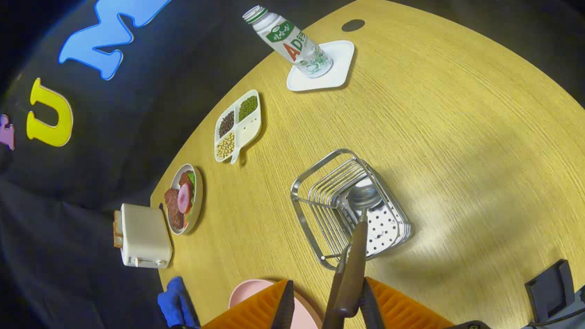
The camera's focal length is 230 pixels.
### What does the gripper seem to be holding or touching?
A long brown utensil handle

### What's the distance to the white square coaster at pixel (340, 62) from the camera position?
40.0 cm

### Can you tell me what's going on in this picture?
A gripper reaches over a wooden table towards a metal wire basket, with a bottle, a divided white dish, a bowl of food, a toaster and a pink plate around it.

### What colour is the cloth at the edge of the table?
The cloth is blue.

